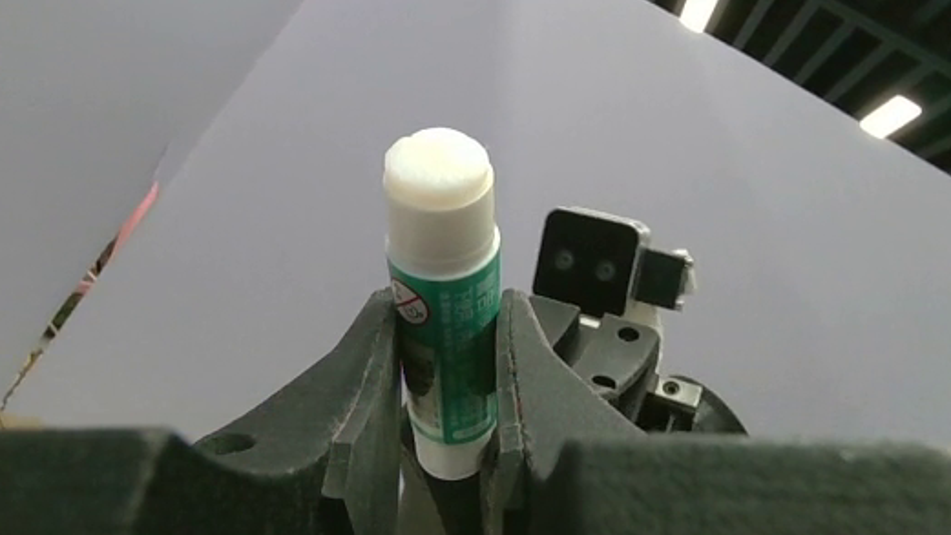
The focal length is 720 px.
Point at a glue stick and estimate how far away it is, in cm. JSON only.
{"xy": [437, 172], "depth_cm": 11.4}
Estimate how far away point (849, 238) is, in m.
0.815
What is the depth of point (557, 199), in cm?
87.1
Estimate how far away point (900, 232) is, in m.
0.808
